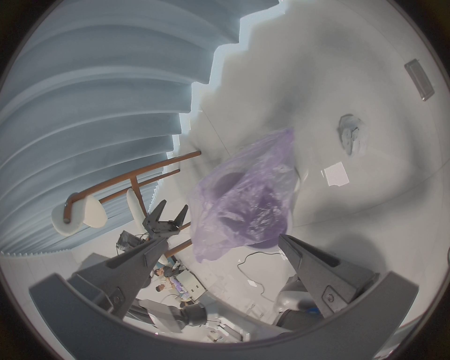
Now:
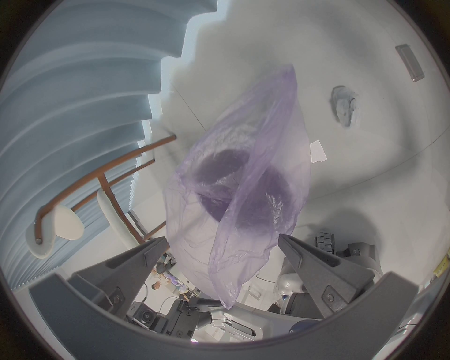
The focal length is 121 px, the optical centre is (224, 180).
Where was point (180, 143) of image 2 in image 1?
[204, 158]
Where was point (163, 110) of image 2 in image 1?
[191, 126]
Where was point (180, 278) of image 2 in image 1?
[185, 285]
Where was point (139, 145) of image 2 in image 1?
[168, 156]
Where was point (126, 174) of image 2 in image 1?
[154, 178]
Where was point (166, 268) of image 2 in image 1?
[174, 273]
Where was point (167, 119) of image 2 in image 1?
[194, 136]
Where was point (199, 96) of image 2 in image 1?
[223, 120]
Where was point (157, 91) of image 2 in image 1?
[188, 111]
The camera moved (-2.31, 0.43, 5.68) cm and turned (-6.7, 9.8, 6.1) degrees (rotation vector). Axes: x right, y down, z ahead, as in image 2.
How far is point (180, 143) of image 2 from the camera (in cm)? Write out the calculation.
Match in image 1: (204, 158)
Lens distortion: small
With the camera's turn undone = (204, 158) rotated by (6.7, -9.8, -6.1) degrees = (178, 145)
Parallax in x = 178 - 180 = -2 px, too small to triangulate
Depth by eye: about 57.2 cm
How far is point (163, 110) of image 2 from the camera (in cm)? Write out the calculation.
Match in image 1: (191, 126)
Lens distortion: too large to triangulate
Depth by eye: about 51.9 cm
